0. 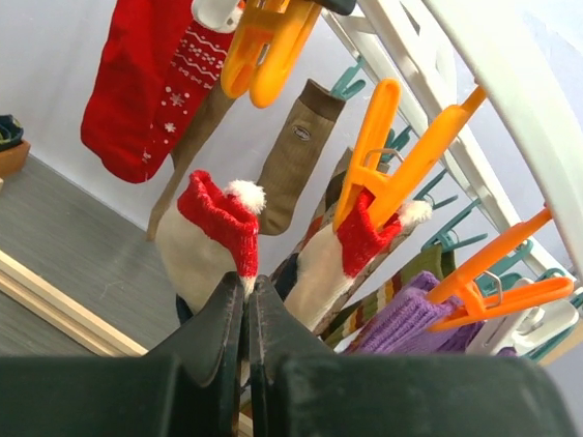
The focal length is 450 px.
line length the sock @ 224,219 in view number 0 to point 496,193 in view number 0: 11.0 inches
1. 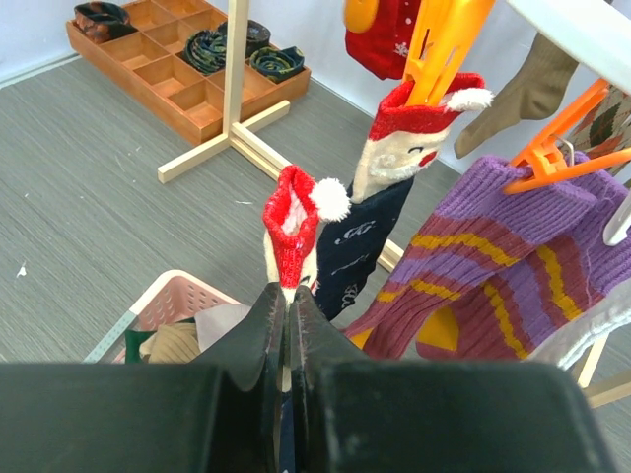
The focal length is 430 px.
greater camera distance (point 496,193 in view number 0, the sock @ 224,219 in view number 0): Point 496,193 in view number 0
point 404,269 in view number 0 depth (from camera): 17.5 inches
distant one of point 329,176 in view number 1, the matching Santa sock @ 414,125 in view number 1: Point 329,176 in view number 1
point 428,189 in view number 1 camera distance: 28.4 inches
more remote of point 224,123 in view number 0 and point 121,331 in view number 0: Point 224,123 in view number 0
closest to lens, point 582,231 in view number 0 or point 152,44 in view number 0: Point 582,231 in view number 0
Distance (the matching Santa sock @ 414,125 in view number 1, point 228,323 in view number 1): 10.7 inches
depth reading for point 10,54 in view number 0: 25.9 inches
